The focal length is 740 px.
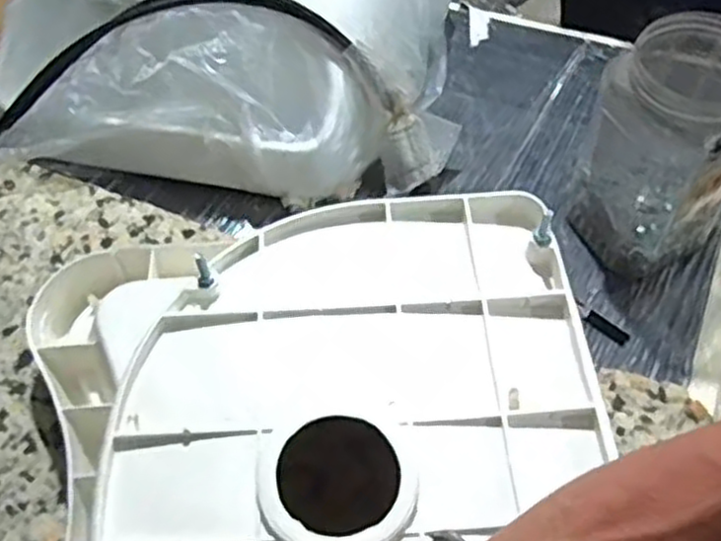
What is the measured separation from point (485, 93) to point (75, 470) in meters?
0.78

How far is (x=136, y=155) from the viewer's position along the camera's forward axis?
102.4 centimetres

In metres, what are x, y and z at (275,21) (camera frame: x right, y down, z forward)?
(-0.106, -0.311, 0.927)

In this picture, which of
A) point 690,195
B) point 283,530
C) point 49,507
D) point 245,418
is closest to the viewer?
point 283,530

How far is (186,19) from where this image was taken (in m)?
0.91

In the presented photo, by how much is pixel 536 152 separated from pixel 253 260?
57.2 cm

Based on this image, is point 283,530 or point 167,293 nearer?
point 283,530

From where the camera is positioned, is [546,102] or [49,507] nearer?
[49,507]

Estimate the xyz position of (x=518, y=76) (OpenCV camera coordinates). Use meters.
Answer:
(0.244, -0.300, 1.149)

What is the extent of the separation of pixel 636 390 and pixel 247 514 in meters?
0.44

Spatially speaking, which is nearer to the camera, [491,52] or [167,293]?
[167,293]

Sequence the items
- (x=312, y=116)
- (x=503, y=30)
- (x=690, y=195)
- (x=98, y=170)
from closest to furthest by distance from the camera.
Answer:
(x=690, y=195) < (x=312, y=116) < (x=98, y=170) < (x=503, y=30)

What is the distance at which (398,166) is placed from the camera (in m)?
1.00

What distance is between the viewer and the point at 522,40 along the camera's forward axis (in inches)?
47.03

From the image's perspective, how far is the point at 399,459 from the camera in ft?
1.73

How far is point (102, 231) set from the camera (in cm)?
93.8

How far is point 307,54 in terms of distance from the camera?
0.94 metres

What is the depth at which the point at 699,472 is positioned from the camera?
0.29 meters

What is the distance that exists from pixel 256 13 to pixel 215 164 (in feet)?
0.67

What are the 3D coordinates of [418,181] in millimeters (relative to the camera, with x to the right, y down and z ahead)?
(79, -121, 1006)

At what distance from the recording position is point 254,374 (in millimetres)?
568

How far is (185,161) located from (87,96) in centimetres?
14.9

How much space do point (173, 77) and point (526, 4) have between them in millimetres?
1373
